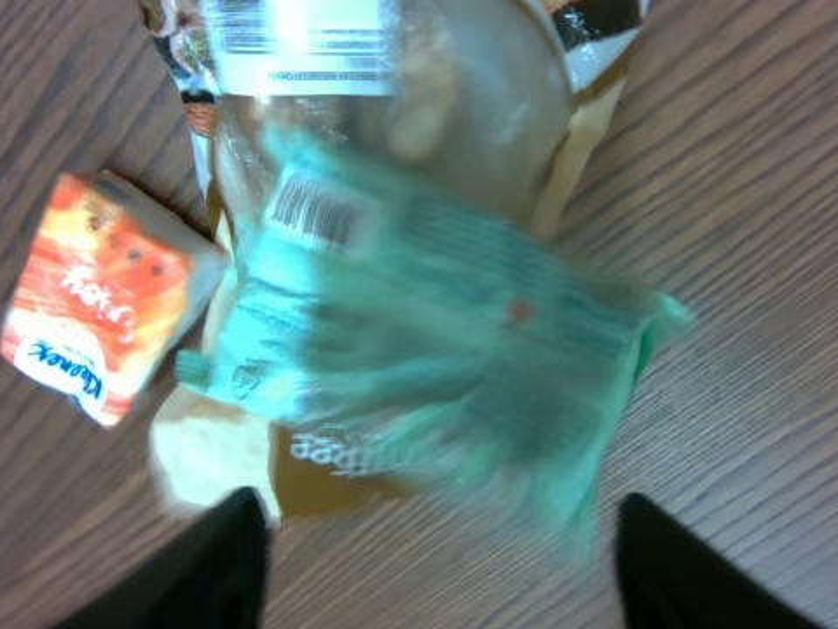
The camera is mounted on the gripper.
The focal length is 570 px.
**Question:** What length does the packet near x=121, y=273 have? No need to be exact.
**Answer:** 3 inches

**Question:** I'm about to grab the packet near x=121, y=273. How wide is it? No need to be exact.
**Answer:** 2 inches

